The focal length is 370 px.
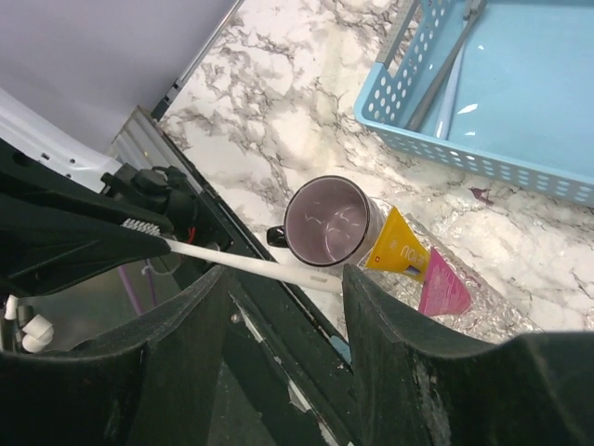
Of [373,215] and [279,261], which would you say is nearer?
[373,215]

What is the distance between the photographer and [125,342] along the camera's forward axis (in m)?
0.074

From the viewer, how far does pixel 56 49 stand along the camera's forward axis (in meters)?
0.577

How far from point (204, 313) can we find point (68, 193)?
0.127 metres

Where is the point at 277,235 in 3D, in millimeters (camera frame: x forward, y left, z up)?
(382, 20, -13)

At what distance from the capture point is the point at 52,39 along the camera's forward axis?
22.28 inches

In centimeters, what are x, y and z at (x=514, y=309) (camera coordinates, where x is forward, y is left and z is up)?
(32.7, -19.8, -7.9)

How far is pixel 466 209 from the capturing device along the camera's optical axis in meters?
0.369

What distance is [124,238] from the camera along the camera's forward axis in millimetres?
196

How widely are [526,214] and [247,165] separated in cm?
35.6

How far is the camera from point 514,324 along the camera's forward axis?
0.325 meters

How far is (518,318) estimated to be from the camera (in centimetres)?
32.4

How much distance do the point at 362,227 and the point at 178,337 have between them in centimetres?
34.0

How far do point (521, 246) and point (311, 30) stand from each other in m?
0.409

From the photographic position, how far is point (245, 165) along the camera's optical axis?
0.536m

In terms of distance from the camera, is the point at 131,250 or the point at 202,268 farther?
the point at 202,268

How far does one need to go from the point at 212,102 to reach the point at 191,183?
0.143m

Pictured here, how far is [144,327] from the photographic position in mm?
85

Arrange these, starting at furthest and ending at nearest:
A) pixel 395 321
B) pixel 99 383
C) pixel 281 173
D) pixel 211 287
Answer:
1. pixel 281 173
2. pixel 211 287
3. pixel 395 321
4. pixel 99 383

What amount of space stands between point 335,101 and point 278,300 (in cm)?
26.8

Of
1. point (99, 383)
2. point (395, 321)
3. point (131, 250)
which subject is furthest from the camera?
point (131, 250)

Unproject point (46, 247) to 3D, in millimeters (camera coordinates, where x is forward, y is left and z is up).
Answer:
(189, 131, -13)
